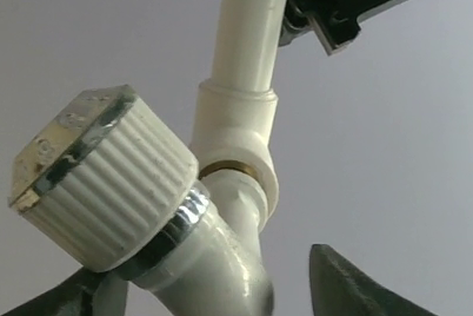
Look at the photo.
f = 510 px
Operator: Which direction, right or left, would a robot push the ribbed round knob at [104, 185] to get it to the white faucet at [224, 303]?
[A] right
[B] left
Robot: A
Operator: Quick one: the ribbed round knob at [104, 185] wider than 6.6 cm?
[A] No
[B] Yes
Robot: A
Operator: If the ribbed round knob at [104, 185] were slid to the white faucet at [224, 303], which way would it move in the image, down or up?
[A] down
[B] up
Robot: A
